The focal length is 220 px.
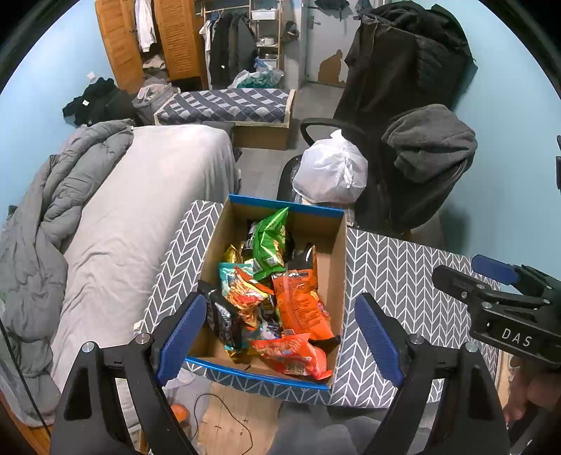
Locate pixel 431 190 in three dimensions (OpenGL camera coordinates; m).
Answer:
(0.397, 0.120, -0.453)

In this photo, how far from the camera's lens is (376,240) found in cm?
46.7

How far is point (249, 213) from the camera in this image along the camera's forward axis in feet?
1.40

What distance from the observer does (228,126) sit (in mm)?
1324

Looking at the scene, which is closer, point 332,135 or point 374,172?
point 332,135

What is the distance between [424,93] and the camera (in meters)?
0.61

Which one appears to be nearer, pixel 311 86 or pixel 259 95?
pixel 259 95

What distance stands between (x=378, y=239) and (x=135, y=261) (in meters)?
0.83

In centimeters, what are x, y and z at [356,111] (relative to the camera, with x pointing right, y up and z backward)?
(37.5, 60.9, -87.9)

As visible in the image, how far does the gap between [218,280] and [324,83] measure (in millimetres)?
2962

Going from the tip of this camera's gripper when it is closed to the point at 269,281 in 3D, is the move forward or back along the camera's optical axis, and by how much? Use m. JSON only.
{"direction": "forward", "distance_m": 0.211}

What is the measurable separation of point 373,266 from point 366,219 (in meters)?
0.35

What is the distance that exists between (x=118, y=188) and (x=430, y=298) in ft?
4.36

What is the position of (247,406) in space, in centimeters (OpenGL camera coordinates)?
(-15.5, -84.0, -80.3)

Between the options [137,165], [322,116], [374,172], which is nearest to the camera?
[374,172]

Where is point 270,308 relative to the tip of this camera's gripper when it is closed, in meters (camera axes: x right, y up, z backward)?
(-0.014, -0.088, -0.218)

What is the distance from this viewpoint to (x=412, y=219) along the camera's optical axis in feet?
1.72

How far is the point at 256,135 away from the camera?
58.43 inches

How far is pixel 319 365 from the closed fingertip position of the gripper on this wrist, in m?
0.17

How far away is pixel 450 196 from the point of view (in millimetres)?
747

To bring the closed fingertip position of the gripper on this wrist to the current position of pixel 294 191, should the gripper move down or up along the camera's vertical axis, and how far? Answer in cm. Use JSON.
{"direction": "up", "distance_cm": 19.5}

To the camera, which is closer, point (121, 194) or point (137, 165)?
point (121, 194)

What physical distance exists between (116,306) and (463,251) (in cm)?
136.0

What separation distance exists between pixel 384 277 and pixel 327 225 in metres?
0.17

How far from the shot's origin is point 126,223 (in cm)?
77.3

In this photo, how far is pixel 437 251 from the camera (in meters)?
0.45

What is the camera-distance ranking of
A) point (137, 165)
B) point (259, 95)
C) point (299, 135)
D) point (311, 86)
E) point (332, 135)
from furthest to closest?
point (311, 86) → point (299, 135) → point (259, 95) → point (137, 165) → point (332, 135)
